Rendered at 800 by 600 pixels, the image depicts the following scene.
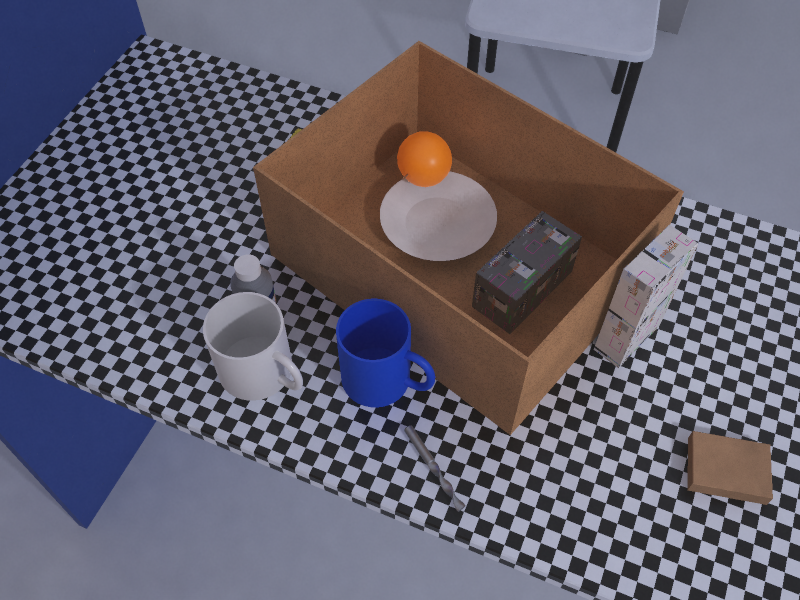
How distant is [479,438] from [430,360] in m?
0.107

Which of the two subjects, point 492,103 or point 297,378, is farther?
point 492,103

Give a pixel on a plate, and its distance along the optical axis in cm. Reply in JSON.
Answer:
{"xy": [439, 218], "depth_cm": 116.4}

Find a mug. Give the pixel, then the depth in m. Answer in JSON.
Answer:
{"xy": [377, 340], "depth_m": 1.038}

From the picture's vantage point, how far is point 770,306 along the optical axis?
3.581ft

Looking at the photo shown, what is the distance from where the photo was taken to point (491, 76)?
255.2cm

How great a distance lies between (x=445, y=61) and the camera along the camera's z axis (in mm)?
1107

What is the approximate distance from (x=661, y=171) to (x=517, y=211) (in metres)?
1.309

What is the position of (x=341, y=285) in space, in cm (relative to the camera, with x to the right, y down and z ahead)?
(-7.2, -1.8, 104.3)

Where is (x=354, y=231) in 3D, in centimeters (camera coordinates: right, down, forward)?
(-6.2, -9.3, 115.6)

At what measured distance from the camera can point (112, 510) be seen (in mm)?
1797

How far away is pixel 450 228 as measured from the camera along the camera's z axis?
115.4 cm

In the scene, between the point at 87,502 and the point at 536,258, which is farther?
the point at 87,502

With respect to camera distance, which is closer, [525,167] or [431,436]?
[431,436]

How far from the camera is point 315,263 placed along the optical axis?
105.4 cm

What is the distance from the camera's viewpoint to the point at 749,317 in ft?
3.550

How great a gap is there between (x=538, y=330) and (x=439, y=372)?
0.481 ft

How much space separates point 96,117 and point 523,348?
28.88 inches

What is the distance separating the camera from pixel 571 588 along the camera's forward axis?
90.8 centimetres
